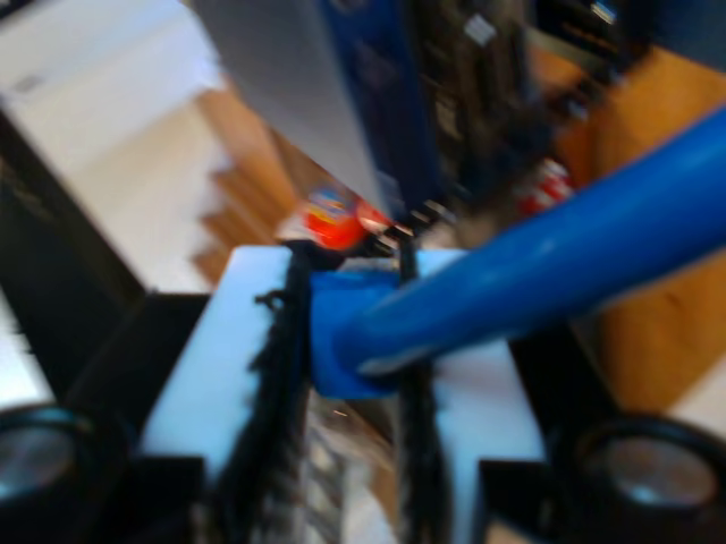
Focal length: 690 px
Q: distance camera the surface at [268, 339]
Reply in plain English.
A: 0.3 feet from the camera.
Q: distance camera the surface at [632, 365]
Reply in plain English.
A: 8.2 feet from the camera.
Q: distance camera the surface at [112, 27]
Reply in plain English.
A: 8.1 feet from the camera.
